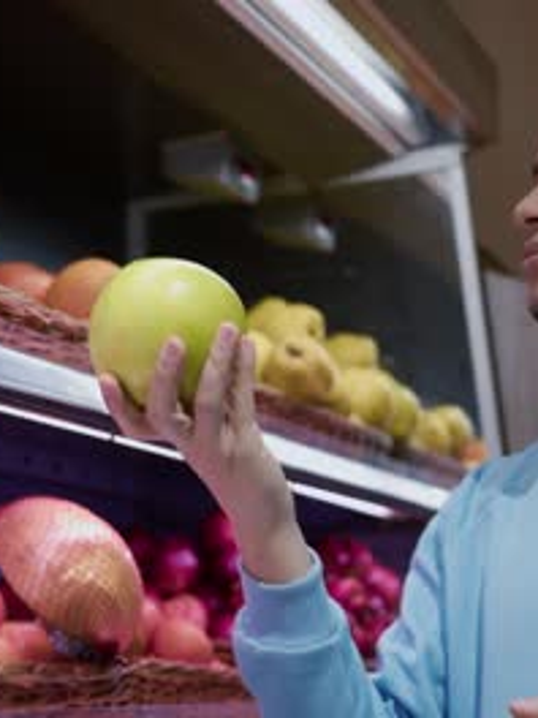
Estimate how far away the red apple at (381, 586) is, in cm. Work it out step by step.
Opposite edges: (367, 568), (399, 604)
Actual size ≈ 8.7 cm
Apparent size = √((399 - 367)² + (604 - 568)²) = 48 px
Focal length ≈ 1370 px
Distance from the camera = focal length · actual size / apparent size = 1370 · 8.7 / 48 = 248.3 cm
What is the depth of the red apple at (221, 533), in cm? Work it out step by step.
Opposite edges: (219, 511), (219, 554)
Actual size ≈ 7.0 cm
Apparent size = 554 - 511 = 43 px
Distance from the camera = focal length · actual size / apparent size = 1370 · 7.0 / 43 = 223.0 cm
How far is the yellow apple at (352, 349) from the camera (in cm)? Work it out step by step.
Opposite edges: (327, 349), (379, 349)
Actual size ≈ 10.1 cm
Apparent size = 379 - 327 = 52 px
Distance from the camera = focal length · actual size / apparent size = 1370 · 10.1 / 52 = 266.1 cm
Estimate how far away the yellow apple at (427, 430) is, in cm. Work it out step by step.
Opposite edges: (430, 410), (430, 453)
Actual size ≈ 8.7 cm
Apparent size = 453 - 410 = 43 px
Distance from the camera = focal length · actual size / apparent size = 1370 · 8.7 / 43 = 277.2 cm
